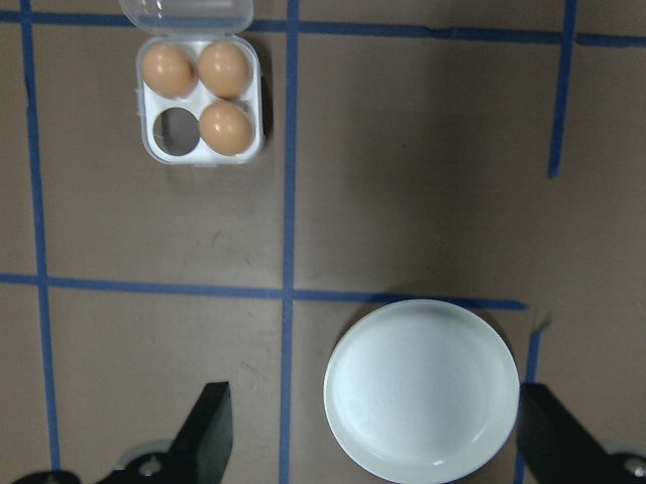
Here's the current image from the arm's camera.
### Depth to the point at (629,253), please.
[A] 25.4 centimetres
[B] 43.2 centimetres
B

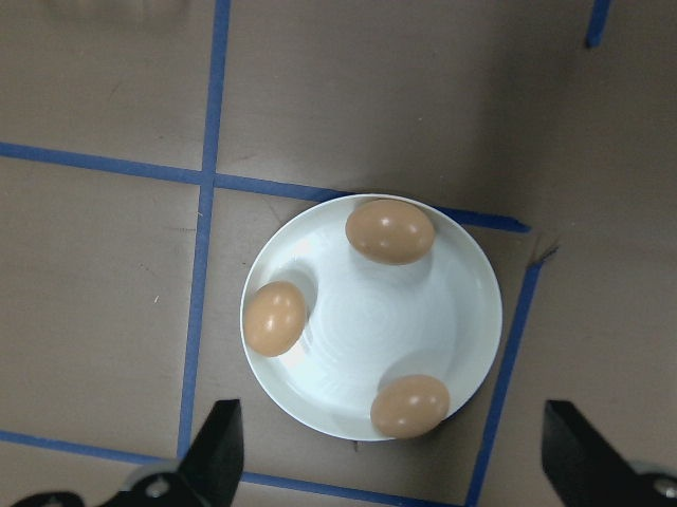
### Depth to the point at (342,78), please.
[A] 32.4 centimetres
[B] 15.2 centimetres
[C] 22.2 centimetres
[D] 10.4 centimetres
A

